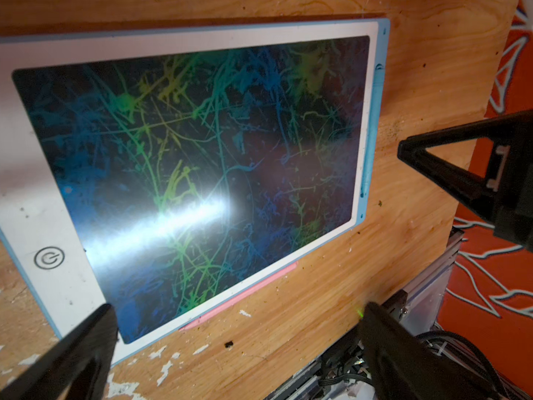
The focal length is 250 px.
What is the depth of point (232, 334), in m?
0.231
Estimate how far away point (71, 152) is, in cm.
12.1
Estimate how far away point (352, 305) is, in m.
0.342
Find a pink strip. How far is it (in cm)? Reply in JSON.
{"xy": [291, 266], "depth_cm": 24.2}
